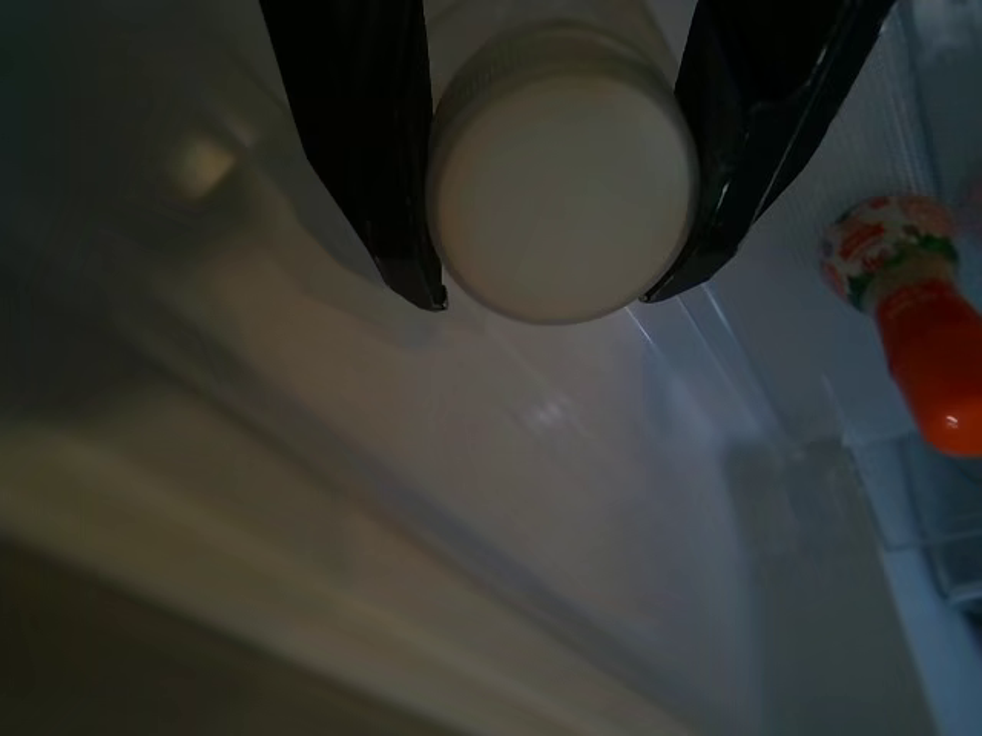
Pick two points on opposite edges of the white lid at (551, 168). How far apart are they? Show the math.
Physical span ≈ 3.4 cm
Edge pixels: (426, 197), (690, 138)
Apparent span = √((690 - 426)² + (197 - 138)²) = 271 px
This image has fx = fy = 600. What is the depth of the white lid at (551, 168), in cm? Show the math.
Depth = focal length × physical span / apparent span = 600 × 3.4 / 271 = 7.5 cm
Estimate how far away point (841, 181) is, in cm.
24.5
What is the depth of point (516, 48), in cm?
7.5
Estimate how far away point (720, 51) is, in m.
0.069
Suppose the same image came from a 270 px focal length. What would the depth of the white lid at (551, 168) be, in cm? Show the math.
Depth = focal length × physical span / apparent span = 270 × 3.4 / 271 = 3.4 cm
